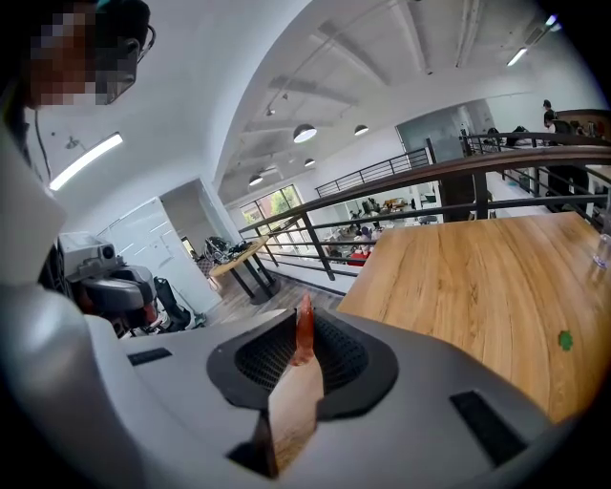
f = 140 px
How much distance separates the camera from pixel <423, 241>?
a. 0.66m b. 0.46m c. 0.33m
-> b
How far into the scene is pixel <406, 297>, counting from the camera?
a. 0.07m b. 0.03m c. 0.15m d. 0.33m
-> d
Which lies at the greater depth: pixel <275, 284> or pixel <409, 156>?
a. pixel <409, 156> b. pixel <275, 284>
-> a
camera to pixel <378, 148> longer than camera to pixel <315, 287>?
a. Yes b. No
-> a
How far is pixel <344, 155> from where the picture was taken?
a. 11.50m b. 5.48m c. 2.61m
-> b
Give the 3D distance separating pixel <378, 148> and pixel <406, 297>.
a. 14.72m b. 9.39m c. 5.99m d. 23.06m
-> c
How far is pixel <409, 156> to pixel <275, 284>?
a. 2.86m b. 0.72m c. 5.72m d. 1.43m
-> c
